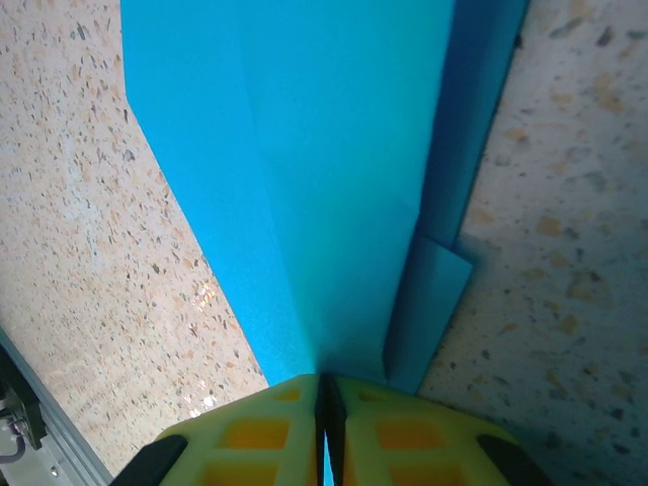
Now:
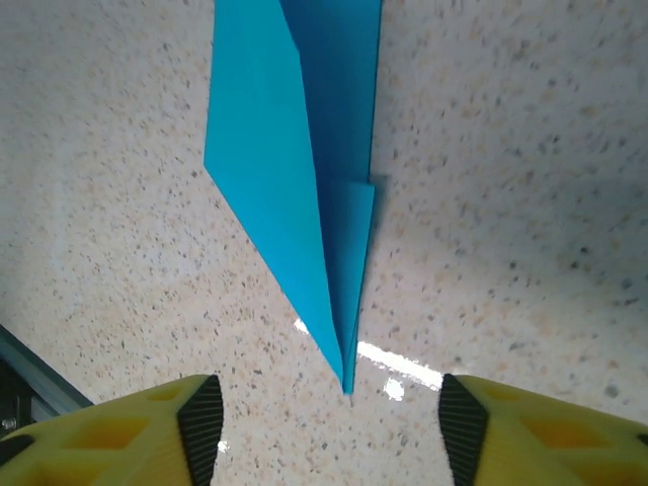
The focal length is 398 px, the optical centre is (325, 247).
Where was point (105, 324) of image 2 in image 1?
[87, 384]
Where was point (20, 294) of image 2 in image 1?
[3, 301]
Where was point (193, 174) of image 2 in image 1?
[155, 268]
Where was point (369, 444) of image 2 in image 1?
out of view
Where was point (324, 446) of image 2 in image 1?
out of view
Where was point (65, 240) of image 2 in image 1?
[27, 269]
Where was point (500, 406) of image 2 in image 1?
on the gripper
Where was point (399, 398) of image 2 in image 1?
out of view
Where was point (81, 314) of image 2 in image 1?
[62, 358]
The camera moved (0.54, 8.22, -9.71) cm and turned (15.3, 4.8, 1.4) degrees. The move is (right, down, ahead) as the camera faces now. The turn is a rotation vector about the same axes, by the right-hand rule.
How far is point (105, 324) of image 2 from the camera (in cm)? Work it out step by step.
Match in image 1: (87, 384)
Lens distortion: small
Without the rotation = (87, 384) rotated by (-15.3, -4.8, -1.4) degrees = (3, 541)
Disparity in y = 541 - 324 = 217 px
Pixels from centre = 541 - 247 = 294 px
Depth = (focal length * move down - pixels from centre * move ahead) / disparity = (398 * 8.22 - 294 * (-9.71)) / 217 = (3271.56 - (-2854.74)) / 217 = 6126.3 / 217 = 28.2 cm
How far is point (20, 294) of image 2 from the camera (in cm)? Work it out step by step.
Match in image 1: (3, 301)
Lens distortion: small
Without the rotation = (3, 301) rotated by (-15.3, -4.8, -1.4) degrees = (-84, 436)
Disparity in y = 436 - 294 = 142 px
Pixels from centre = 436 - 247 = 189 px
Depth = (focal length * move down - pixels from centre * move ahead) / disparity = (398 * 8.22 - 189 * (-9.71)) / 142 = (3271.56 - (-1835.19)) / 142 = 5106.75 / 142 = 36.0 cm
